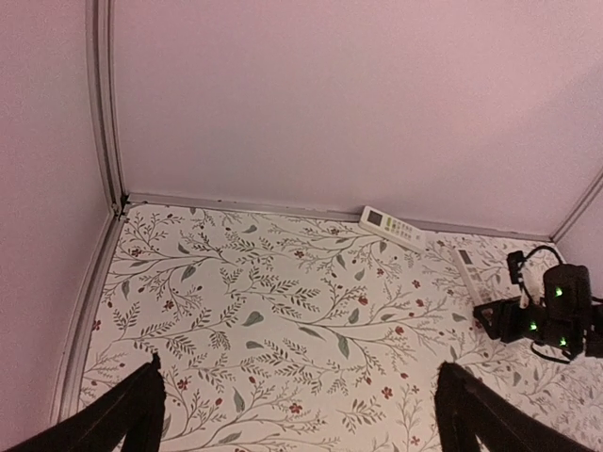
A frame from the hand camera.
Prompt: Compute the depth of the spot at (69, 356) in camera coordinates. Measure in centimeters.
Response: The spot at (69, 356) is at a depth of 31.2 centimeters.

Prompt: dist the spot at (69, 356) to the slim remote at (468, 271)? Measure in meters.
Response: The Euclidean distance from the spot at (69, 356) to the slim remote at (468, 271) measures 0.683 meters.

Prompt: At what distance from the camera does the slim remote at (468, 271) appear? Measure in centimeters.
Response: The depth of the slim remote at (468, 271) is 57.2 centimeters.

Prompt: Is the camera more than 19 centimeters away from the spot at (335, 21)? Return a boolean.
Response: true

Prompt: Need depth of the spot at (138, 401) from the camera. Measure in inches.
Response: The spot at (138, 401) lies at roughly 3.0 inches from the camera.

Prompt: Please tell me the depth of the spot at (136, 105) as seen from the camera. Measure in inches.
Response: In camera coordinates, the spot at (136, 105) has a depth of 17.1 inches.

